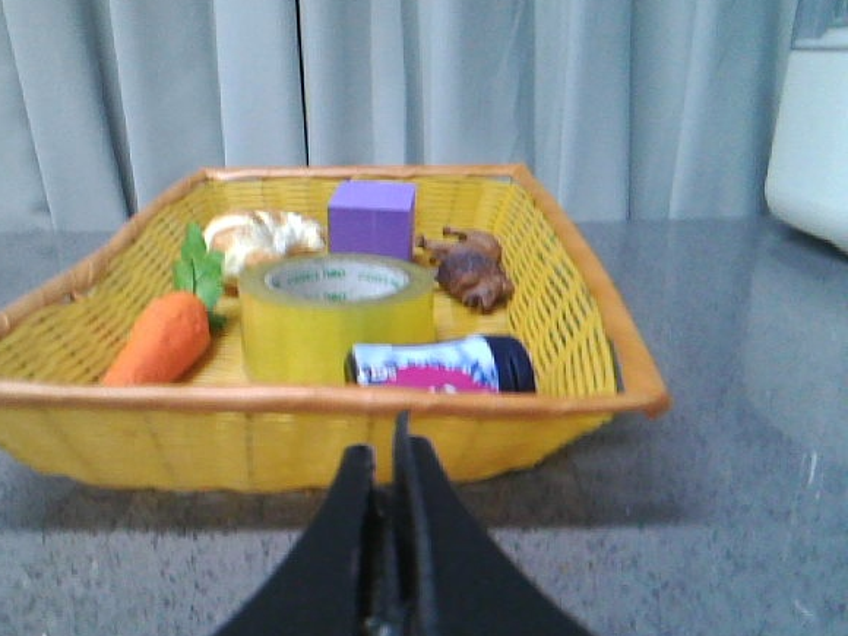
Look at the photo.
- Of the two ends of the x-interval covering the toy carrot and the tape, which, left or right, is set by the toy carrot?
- left
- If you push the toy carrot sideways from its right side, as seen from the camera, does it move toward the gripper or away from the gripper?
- away from the gripper
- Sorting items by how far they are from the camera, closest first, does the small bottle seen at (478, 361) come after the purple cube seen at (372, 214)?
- no
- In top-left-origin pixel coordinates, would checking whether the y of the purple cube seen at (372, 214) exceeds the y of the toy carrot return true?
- no
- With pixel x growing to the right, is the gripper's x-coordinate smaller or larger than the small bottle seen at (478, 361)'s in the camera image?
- smaller
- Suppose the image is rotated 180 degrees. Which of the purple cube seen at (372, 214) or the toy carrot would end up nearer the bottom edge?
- the purple cube
